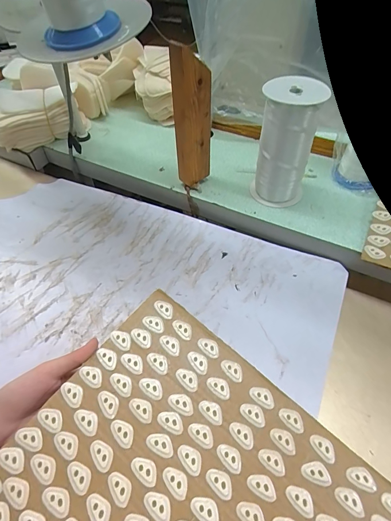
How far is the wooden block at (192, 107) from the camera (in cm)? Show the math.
Edge pixels: (180, 43), (192, 188)
Real span ≈ 20.3 cm
Span in pixels = √((192 - 180)² + (188 - 43)²) = 145 px
Focal length ≈ 330 px
Distance from the camera = focal length × real span / span in pixels = 330 × 20.3 / 145 = 46.2 cm
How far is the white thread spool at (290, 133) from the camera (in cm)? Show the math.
Edge pixels: (302, 75), (263, 204)
Real span ≈ 18.8 cm
Span in pixels = √((302 - 263)² + (204 - 75)²) = 135 px
Distance from the camera = focal length × real span / span in pixels = 330 × 18.8 / 135 = 46.0 cm
